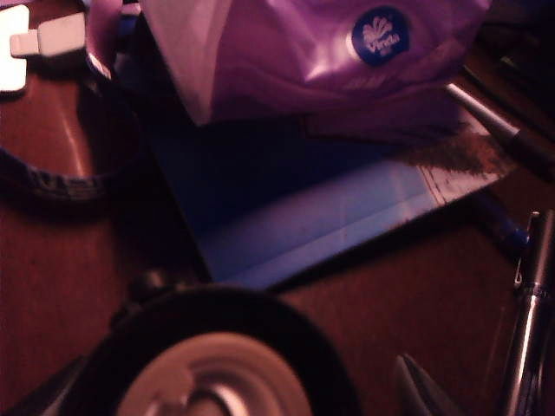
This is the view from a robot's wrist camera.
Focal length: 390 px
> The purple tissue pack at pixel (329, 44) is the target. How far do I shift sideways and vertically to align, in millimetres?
Just 24 mm to the right and 58 mm up.
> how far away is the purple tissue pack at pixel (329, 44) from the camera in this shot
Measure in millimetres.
137 mm from the camera.
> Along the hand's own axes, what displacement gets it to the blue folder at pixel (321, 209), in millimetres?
23 mm to the right, 0 mm up and 69 mm forward to get there.
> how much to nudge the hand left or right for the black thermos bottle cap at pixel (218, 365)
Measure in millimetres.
Looks like 4 mm to the left.
